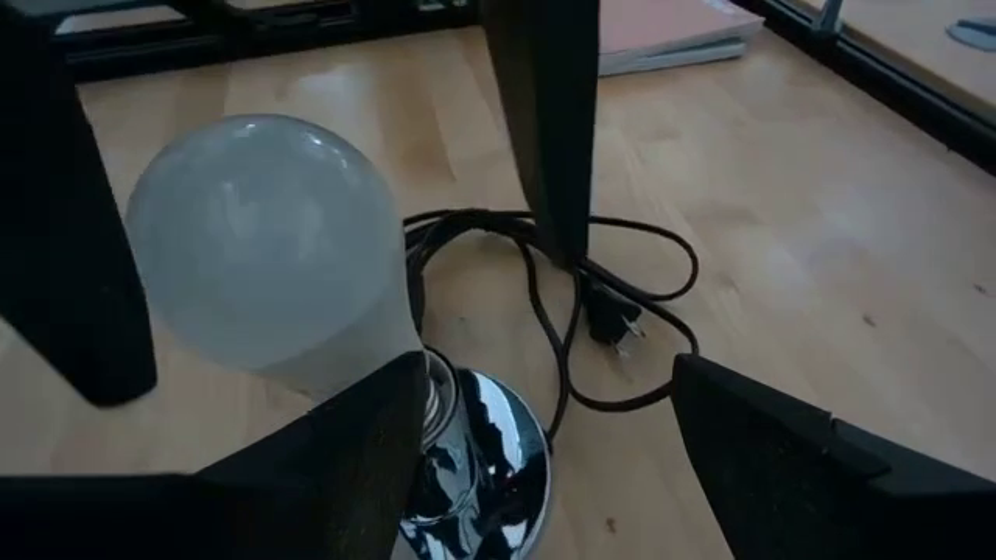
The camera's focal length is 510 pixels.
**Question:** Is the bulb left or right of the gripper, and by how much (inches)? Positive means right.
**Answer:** -2.1

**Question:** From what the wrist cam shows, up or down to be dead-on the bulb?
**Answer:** up

